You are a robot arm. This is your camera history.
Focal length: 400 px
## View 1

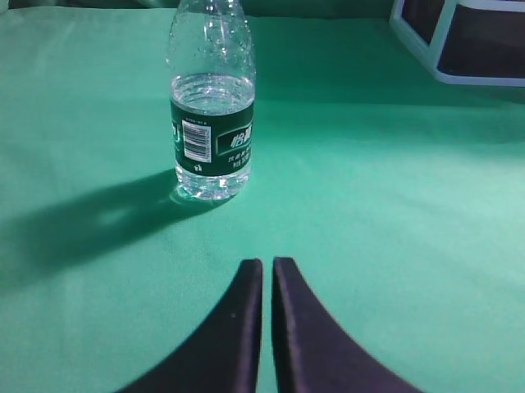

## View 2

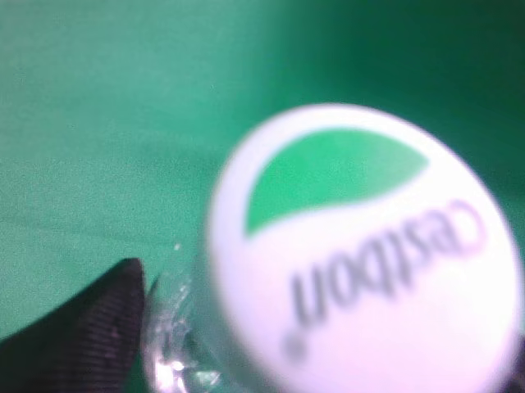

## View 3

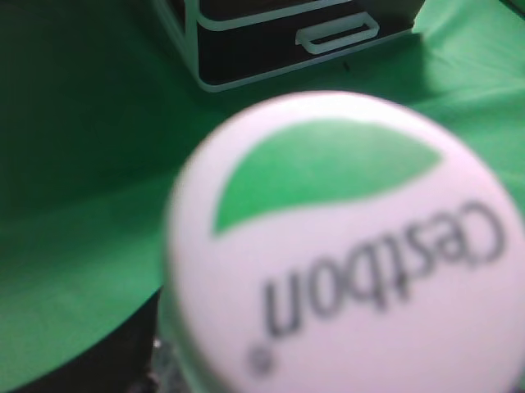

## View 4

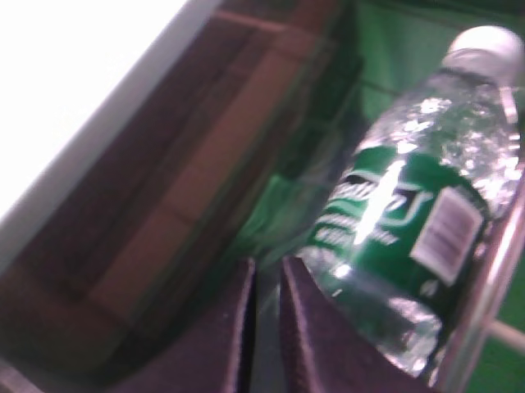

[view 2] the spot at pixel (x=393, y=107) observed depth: 0.300 m
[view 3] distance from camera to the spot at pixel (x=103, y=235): 0.391 m
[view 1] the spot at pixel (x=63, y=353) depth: 0.229 m
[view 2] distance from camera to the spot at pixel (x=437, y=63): 0.330 m
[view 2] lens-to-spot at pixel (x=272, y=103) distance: 0.290 m
